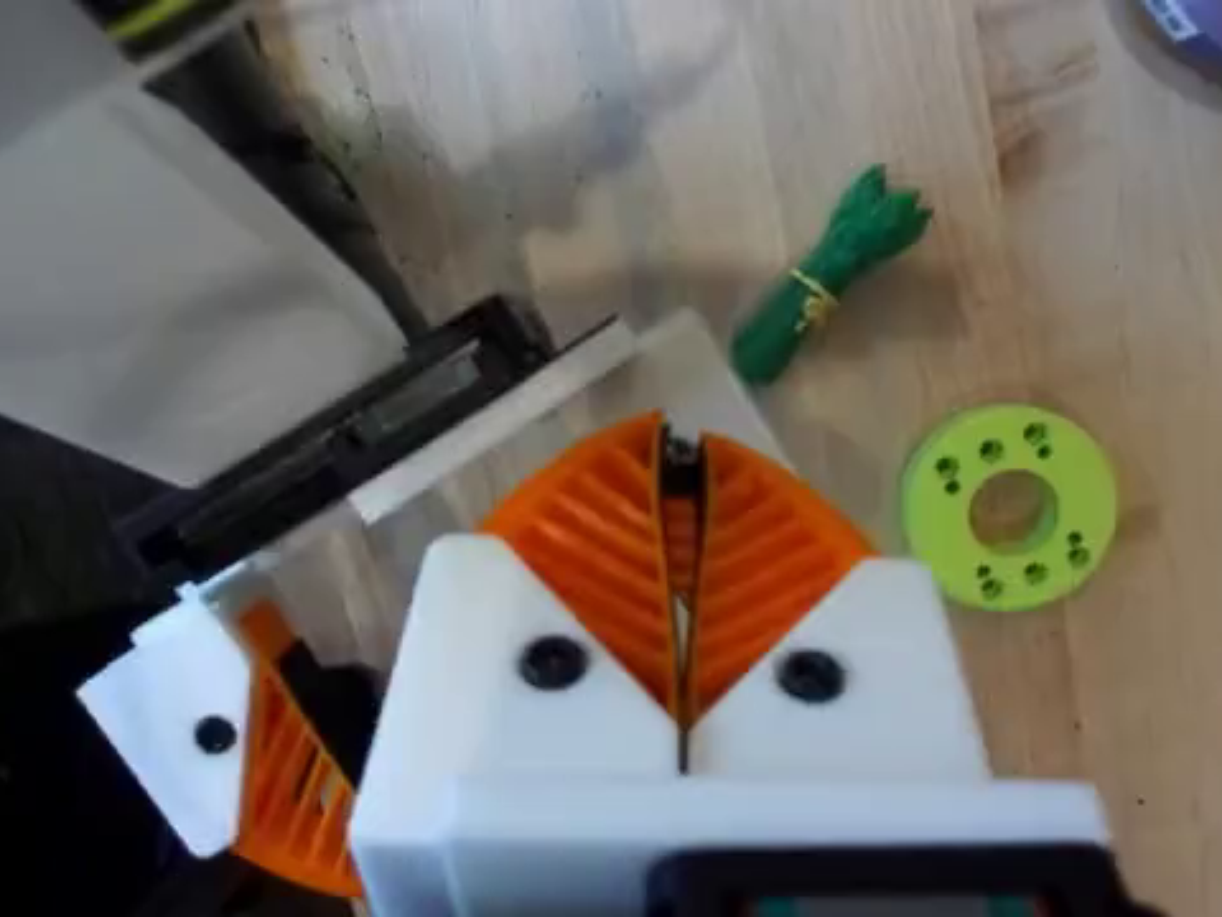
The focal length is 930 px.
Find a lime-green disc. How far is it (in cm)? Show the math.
Position in the image: (994, 441)
Opposite edges: (902, 508), (1116, 508)
Apparent size = 1116 - 902 = 214 px
Real size ≈ 8.9 cm
Distance = focal length · real size / apparent size = 930 · 8.9 / 214 = 38.7 cm
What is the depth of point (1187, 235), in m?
0.39
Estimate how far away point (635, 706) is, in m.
0.13
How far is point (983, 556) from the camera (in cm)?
39.6
